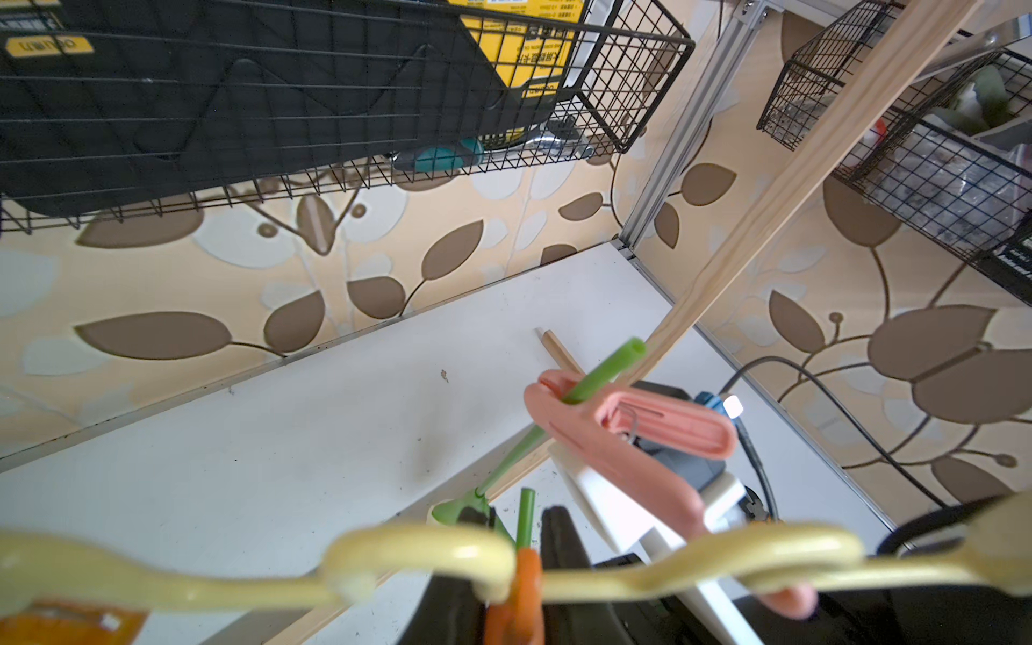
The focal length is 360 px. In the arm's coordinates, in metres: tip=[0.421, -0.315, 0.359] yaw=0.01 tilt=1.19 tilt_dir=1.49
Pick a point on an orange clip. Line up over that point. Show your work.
Orange clip: pixel (517, 592)
Where the gripper would land: (441, 618)
Error right in the image ≈ -0.004 m
Error up in the image ≈ -0.016 m, ignoring height (the point only appears above the landing spot because of the viewpoint)
Image right, in the arm's axes = (cos(yaw), sin(yaw)) = (cos(0.01), sin(0.01)) = (1.000, 0.010)
Image up, in the arm's axes = (-sin(yaw), cos(yaw)) = (-0.010, 1.000)
Move = error right × image right + error up × image up = -0.004 × (1.000, 0.010) + (-0.016) × (-0.010, 1.000) = (-0.004, -0.016) m
Target = tip + move = (0.421, -0.315) + (-0.004, -0.016) = (0.417, -0.331) m
Length of the move = √((-0.004)² + (-0.016)²) = 0.016 m
Already lined up (within 0.02 m)? 0.016 < 0.02, so yes
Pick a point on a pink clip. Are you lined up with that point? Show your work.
Pink clip: pixel (630, 430)
Where the gripper would land: (441, 618)
Error right in the image ≈ 0.041 m
Error up in the image ≈ 0.031 m
Image right, in the arm's axes = (cos(yaw), sin(yaw)) = (cos(0.01), sin(0.01)) = (1.000, 0.010)
Image up, in the arm's axes = (-sin(yaw), cos(yaw)) = (-0.010, 1.000)
Move = error right × image right + error up × image up = 0.041 × (1.000, 0.010) + 0.031 × (-0.010, 1.000) = (0.041, 0.031) m
Target = tip + move = (0.421, -0.315) + (0.041, 0.031) = (0.462, -0.284) m
Length of the move = √(0.041² + 0.031²) = 0.051 m
Lined up (within 0.02 m)? 0.051 ≥ 0.02, so no
